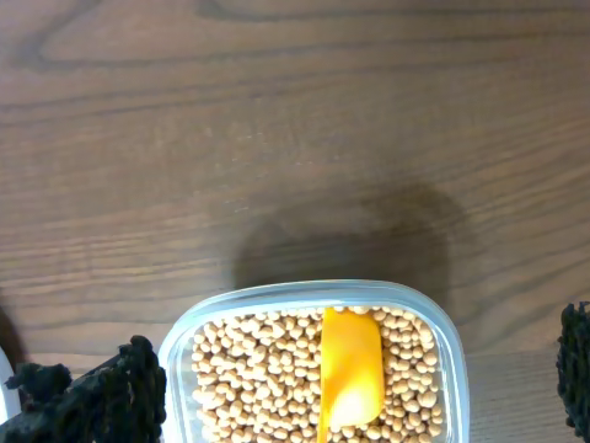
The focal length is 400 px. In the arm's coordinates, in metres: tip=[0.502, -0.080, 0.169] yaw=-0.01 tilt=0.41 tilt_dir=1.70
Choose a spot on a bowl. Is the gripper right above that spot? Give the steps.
Bowl: pixel (331, 293)
Spot straight below the gripper: (360, 282)
Error right in the picture ≈ -0.015 m
Error up in the picture ≈ -0.005 m
Picture right, in the arm's axes = (cos(yaw), sin(yaw)) = (cos(-0.01), sin(-0.01)) = (1.000, -0.010)
Picture up, in the arm's axes = (-sin(yaw), cos(yaw)) = (0.010, 1.000)
Move = error right × picture right + error up × picture up = -0.015 × (1.000, -0.010) + (-0.005) × (0.010, 1.000) = (-0.015, -0.005) m
Goal = tip + move = (0.502, -0.080) + (-0.015, -0.005) = (0.487, -0.085) m
Length of the move = √((-0.015)² + (-0.005)²) = 0.016 m
Lined up (within 0.02 m)? 0.016 < 0.02, so yes
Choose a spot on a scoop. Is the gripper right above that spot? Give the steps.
Scoop: pixel (353, 373)
Spot straight below the gripper: (360, 282)
Error right in the picture ≈ -0.004 m
Error up in the picture ≈ -0.047 m
Picture right, in the arm's axes = (cos(yaw), sin(yaw)) = (cos(-0.01), sin(-0.01)) = (1.000, -0.010)
Picture up, in the arm's axes = (-sin(yaw), cos(yaw)) = (0.010, 1.000)
Move = error right × picture right + error up × picture up = -0.004 × (1.000, -0.010) + (-0.047) × (0.010, 1.000) = (-0.004, -0.047) m
Goal = tip + move = (0.502, -0.080) + (-0.004, -0.047) = (0.498, -0.127) m
Length of the move = √((-0.004)² + (-0.047)²) = 0.047 m
Lined up (within 0.02 m)? 0.047 ≥ 0.02, so no
